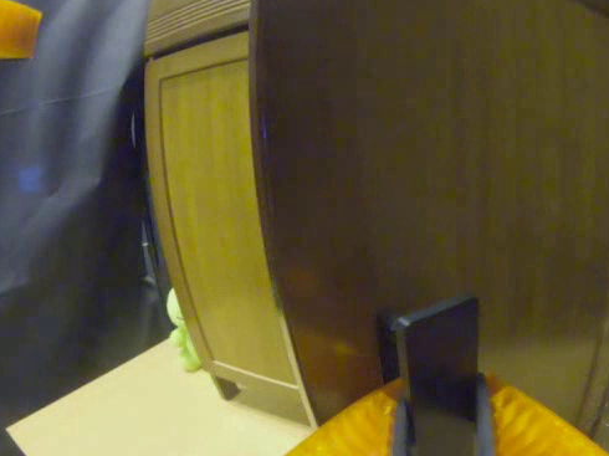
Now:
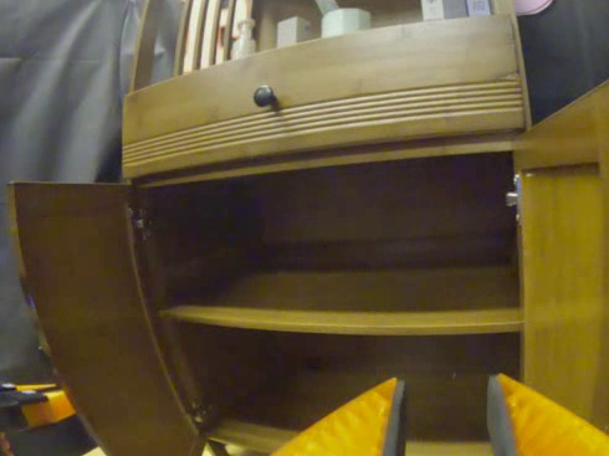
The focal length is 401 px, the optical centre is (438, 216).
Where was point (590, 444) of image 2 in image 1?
on the gripper
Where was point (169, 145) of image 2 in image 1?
[199, 11]
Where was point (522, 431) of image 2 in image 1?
on the gripper
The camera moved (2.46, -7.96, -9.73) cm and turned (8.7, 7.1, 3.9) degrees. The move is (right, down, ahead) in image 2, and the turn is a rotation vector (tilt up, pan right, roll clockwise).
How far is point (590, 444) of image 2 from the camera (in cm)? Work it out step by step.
In image 1: it moves with the camera, so can't triangulate
Estimated depth ≈ 9.1 cm
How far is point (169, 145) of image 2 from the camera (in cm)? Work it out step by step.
In image 1: (199, 11)
Lens distortion: too large to triangulate
Estimated depth ≈ 43.1 cm
